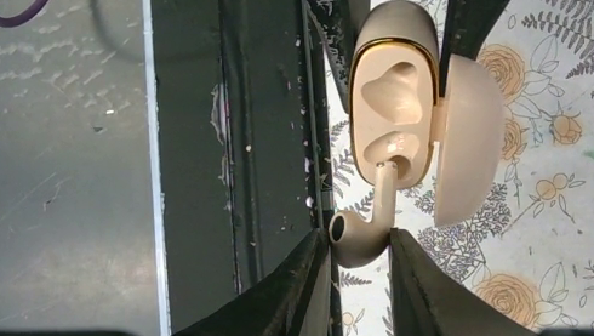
Of the spot at pixel (523, 261) and the spot at pixel (361, 123), the one nearer the lens is the spot at pixel (361, 123).
Of the spot at pixel (159, 6) and the spot at pixel (424, 199), the one nearer the lens is the spot at pixel (424, 199).
Of the spot at pixel (209, 58) and the spot at pixel (492, 94), the one nearer the lens is the spot at pixel (492, 94).
Relative to the camera, the spot at pixel (329, 172) sits at a depth of 366 millimeters.
The segment joining the spot at pixel (209, 58) and the spot at pixel (329, 172) has a length of 128 millimeters.
